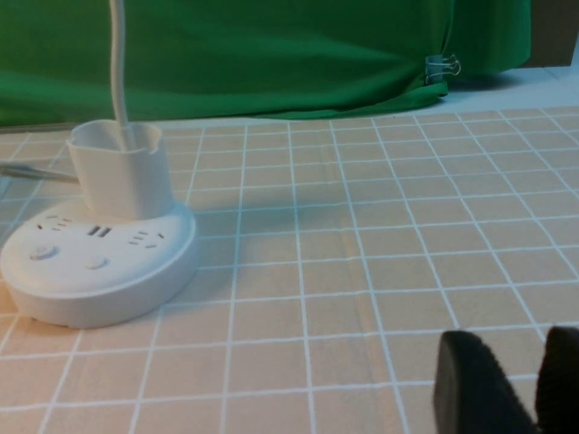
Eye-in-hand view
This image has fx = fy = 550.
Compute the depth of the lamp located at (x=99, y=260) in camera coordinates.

It's about 0.374 metres away.

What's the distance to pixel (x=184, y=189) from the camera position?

I'd say 0.514 metres.

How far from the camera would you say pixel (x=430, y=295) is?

It's 0.379 metres away.

